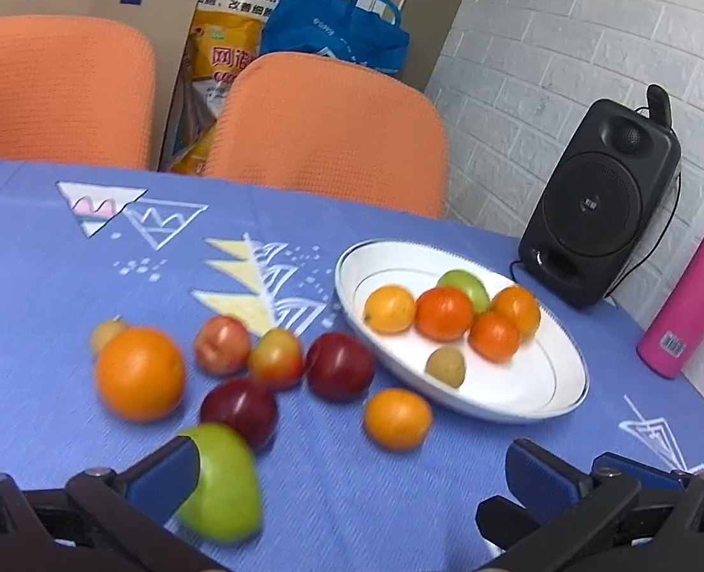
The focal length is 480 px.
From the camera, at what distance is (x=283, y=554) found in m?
0.170

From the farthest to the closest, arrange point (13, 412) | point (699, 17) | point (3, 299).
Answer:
point (699, 17) > point (3, 299) > point (13, 412)

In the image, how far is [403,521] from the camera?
0.203m

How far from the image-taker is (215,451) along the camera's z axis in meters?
0.166

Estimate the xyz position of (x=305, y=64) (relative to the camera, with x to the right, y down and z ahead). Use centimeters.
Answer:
(-6.3, -30.3, 59.5)

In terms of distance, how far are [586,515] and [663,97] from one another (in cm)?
54.0

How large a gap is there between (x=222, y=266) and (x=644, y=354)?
1.473 feet

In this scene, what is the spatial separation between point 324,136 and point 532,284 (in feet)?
1.101

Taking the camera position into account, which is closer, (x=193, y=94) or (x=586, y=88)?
(x=586, y=88)

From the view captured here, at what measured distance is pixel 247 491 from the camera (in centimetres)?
16.3

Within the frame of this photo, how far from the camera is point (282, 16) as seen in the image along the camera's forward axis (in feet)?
2.897

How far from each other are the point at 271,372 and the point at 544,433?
0.191m

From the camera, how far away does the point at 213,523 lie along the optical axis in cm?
15.3

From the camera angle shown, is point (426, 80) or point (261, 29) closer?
point (261, 29)

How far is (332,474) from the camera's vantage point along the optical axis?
216mm

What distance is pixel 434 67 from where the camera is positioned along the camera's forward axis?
1073 millimetres

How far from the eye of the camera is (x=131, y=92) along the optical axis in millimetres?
533

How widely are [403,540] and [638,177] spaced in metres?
0.438

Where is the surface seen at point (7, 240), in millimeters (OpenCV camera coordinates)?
(-252, -40, 281)

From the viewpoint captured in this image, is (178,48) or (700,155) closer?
(700,155)

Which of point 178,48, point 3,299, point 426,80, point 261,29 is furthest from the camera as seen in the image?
point 426,80

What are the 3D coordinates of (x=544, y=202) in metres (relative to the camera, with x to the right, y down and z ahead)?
(0.223, -0.100, 0.516)

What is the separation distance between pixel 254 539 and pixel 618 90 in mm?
745
